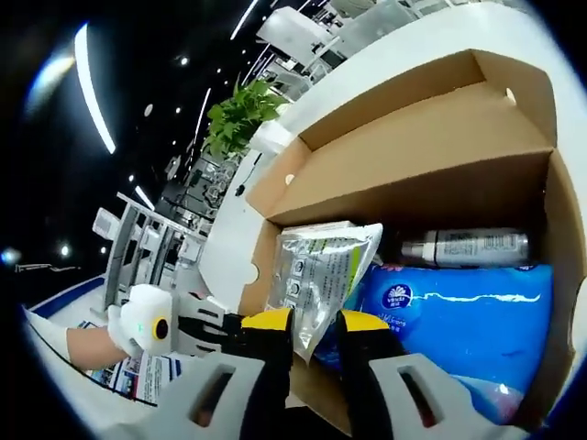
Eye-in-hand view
For this photo, is the potted plant at column 243, row 115 or the spot at column 197, row 166 closer to the camera?
Answer: potted plant at column 243, row 115
camera to the silver spray bottle at column 468, row 247 distance pls
Answer in mm. Just the number.
Answer: 103
What's the as-the-crow-flies distance from the silver spray bottle at column 468, row 247 to the pouch at column 322, row 265? Answer in mm. Just the number.
Answer: 122
Please report the distance between the lens and the blue pack at column 459, row 311. Answer in mm. Just the number.
Answer: 72
What is the distance between the camera and the pouch at column 322, row 265? Answer in mm. Just the number.
Answer: 168
Estimate the camera's range to the spot at column 415, row 214. Answer in mm. Just the number.
Answer: 131
From the camera's point of view, which is nearer: the spot at column 198, row 140 or the spot at column 339, row 286?
Answer: spot at column 339, row 286
Is the camera closer to the spot at column 202, row 246 than to the spot at column 425, row 109?
Answer: No
